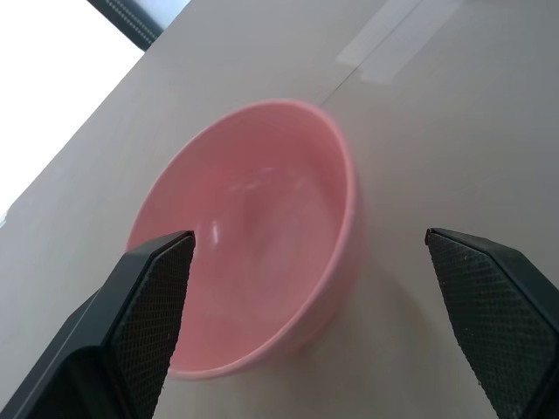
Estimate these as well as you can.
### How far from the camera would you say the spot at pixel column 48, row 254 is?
Roughly 44 cm

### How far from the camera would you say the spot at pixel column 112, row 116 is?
Roughly 56 cm

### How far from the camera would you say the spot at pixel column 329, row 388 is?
Roughly 16 cm

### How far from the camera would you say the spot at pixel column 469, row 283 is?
Roughly 8 cm

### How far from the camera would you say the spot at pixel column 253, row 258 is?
Roughly 21 cm

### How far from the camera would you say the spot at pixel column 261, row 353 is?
Roughly 12 cm

